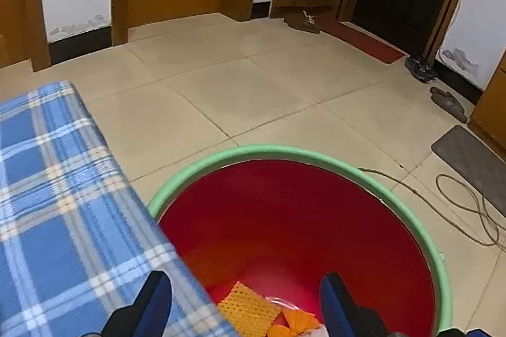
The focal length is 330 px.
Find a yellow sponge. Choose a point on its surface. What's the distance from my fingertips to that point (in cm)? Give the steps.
Where the fingertips would meet: pixel (248, 279), depth ≈ 13.1 cm
Yellow sponge: pixel (248, 311), depth ≈ 42.8 cm
Forward = object depth − fingertip depth = 42.8 − 13.1 = 29.7 cm
Right of the fingertips ≈ -0.1 cm
Down from the fingertips ≈ 12.6 cm
Distance = √(forward² + right² + down²) = √(29.7² + (-0.1)² + 12.6²) = 32.3 cm
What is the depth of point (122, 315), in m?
0.089
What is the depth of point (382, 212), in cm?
28.3
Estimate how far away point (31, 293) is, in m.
0.155
